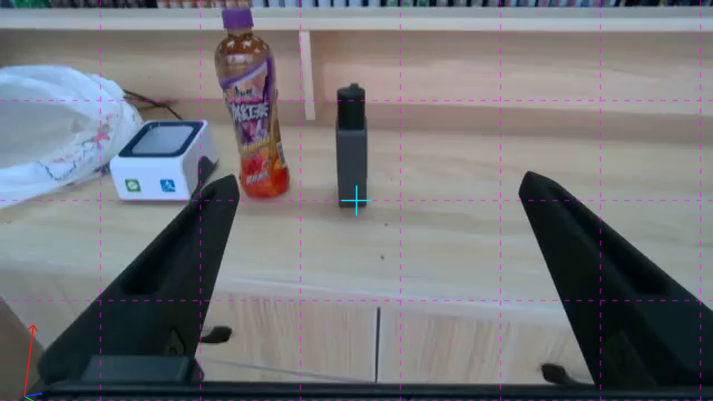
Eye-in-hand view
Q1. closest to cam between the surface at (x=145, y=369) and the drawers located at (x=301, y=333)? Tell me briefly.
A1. I'd say the surface at (x=145, y=369).

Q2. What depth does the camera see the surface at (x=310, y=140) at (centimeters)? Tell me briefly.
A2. Roughly 61.4 cm.

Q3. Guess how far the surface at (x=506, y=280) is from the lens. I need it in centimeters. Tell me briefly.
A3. Looks like 35.6 cm.

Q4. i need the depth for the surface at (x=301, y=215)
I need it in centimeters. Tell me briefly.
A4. It's about 44.5 cm away.

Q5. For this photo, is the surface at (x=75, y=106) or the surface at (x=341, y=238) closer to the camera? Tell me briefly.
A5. The surface at (x=341, y=238), I think.

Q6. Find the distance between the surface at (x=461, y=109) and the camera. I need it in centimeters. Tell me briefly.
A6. 71.3 cm.

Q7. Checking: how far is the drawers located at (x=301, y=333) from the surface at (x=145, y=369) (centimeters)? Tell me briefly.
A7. Roughly 35.7 cm in a straight line.

